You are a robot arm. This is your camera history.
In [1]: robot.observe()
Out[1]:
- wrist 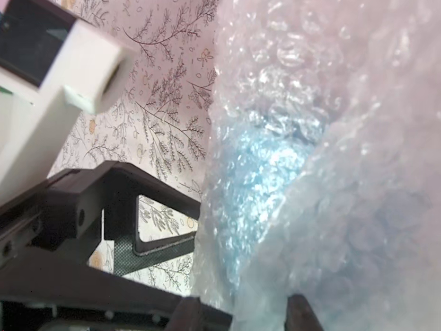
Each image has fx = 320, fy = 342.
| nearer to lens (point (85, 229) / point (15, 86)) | Point (15, 86) |
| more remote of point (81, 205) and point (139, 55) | Point (139, 55) |
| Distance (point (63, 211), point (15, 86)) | 5.2 centimetres |
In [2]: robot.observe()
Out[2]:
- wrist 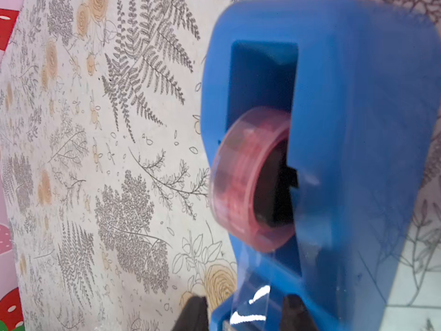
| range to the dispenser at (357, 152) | 6.9 centimetres |
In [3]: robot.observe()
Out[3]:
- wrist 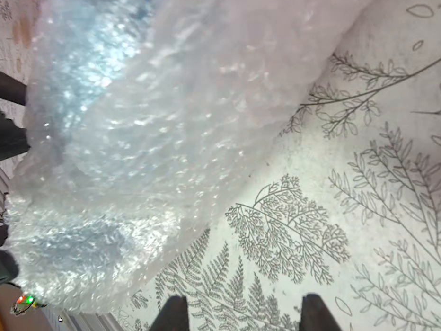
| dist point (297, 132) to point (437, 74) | 6.3 centimetres |
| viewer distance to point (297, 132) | 15.3 centimetres |
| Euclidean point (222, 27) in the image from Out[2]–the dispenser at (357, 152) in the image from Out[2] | 5.0 centimetres |
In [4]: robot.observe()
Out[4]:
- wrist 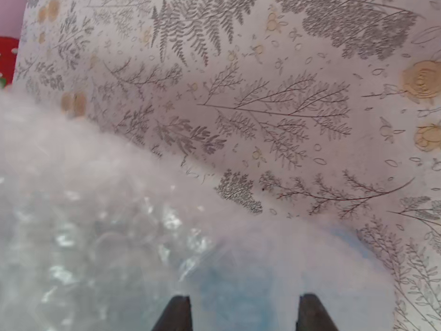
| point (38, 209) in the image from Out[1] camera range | 14.1 centimetres |
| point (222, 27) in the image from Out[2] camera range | 8.9 centimetres |
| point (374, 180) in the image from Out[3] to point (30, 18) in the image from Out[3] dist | 41.9 centimetres |
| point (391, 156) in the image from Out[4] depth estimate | 23.7 centimetres |
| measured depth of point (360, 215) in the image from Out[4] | 25.2 centimetres |
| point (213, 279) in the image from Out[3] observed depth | 21.9 centimetres |
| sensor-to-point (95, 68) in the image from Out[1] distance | 11.7 centimetres |
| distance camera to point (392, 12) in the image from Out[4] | 23.2 centimetres |
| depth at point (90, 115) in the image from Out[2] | 30.7 centimetres |
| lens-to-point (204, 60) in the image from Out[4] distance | 34.7 centimetres |
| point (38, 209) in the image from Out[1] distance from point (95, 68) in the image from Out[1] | 6.3 centimetres |
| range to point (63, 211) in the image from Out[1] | 14.4 centimetres |
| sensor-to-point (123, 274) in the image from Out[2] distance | 29.6 centimetres |
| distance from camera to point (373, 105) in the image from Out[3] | 12.6 centimetres |
